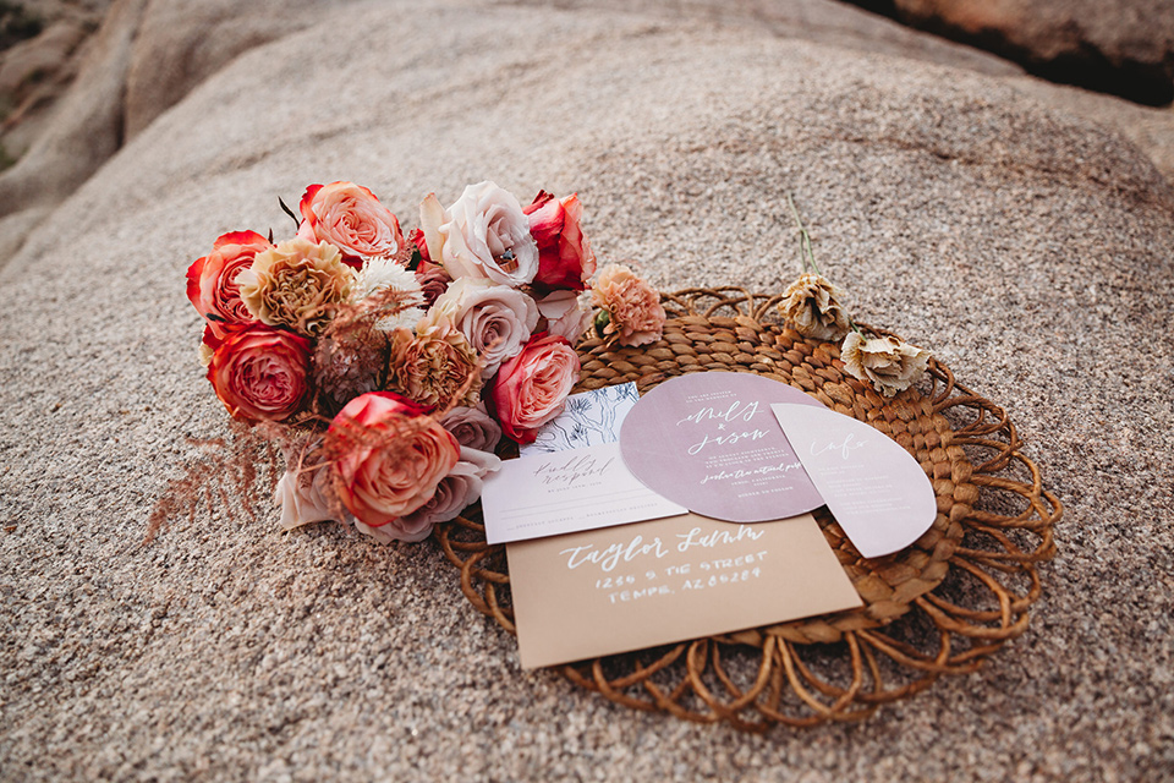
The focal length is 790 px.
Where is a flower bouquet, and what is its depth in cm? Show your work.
Location: (405, 343)
Endpoints: (218, 394), (640, 280)
Size in the image = √((640 - 218)² + (394 - 280)²) = 437 px
Physical size ≈ 25.1 cm
Depth = focal length · physical size / size in the image = 790 · 25.1 / 437 = 45.4 cm
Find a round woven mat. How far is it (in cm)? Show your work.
Location: (895, 591)
Endpoints: (435, 532), (1052, 542)
Size in the image = √((1052 - 435)² + (542 - 532)²) = 617 px
Physical size ≈ 34.9 cm
Depth = focal length · physical size / size in the image = 790 · 34.9 / 617 = 44.7 cm
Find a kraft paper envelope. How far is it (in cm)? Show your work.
Location: (668, 585)
Endpoints: (514, 602), (839, 565)
Size in the image = √((839 - 514)² + (602 - 565)²) = 327 px
Physical size ≈ 18.2 cm
Depth = focal length · physical size / size in the image = 790 · 18.2 / 327 = 44.0 cm
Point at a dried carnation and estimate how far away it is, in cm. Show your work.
Location: (296, 285)
Endpoints: (241, 295), (354, 274)
Size in the image = √((354 - 241)² + (295 - 274)²) = 115 px
Physical size ≈ 6.2 cm
Depth = focal length · physical size / size in the image = 790 · 6.2 / 115 = 42.6 cm
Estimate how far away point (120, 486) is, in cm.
58.3
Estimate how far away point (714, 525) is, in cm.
46.5
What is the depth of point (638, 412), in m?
0.528
